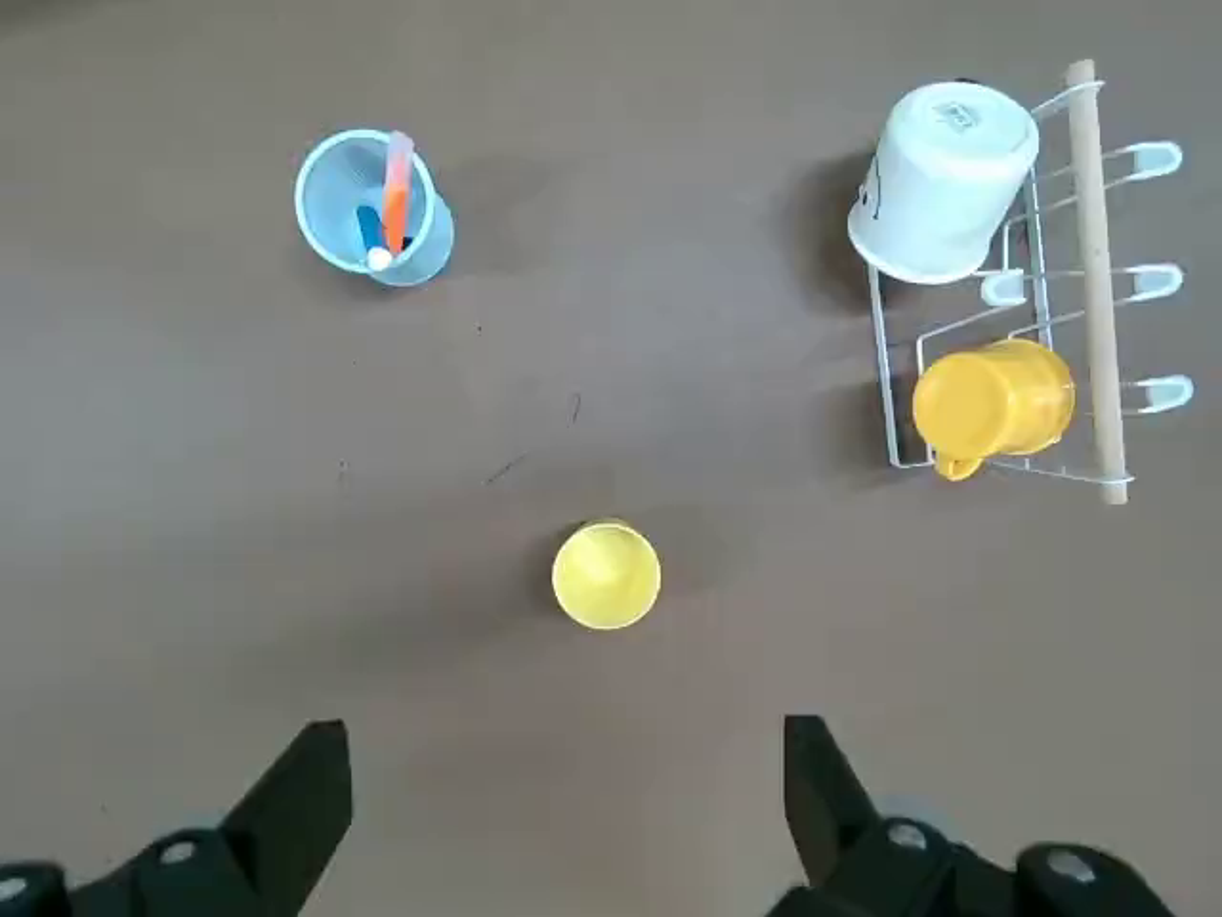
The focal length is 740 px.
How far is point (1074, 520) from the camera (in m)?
0.598
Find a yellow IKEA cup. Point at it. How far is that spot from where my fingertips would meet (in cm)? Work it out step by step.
Where the fingertips would meet: pixel (572, 721), depth ≈ 15.6 cm
Yellow IKEA cup: pixel (999, 400), depth ≈ 42.7 cm
Ahead = object depth − fingertip depth = 42.7 − 15.6 = 27.1 cm
Right of the fingertips ≈ 23.3 cm
Down from the fingertips ≈ -9.0 cm
Distance = √(ahead² + right² + down²) = √(27.1² + 23.3² + (-9.0)²) = 36.9 cm
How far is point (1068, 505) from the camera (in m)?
0.597
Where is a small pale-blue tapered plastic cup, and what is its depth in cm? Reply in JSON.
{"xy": [340, 176], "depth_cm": 49.8}
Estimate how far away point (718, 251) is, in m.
0.572
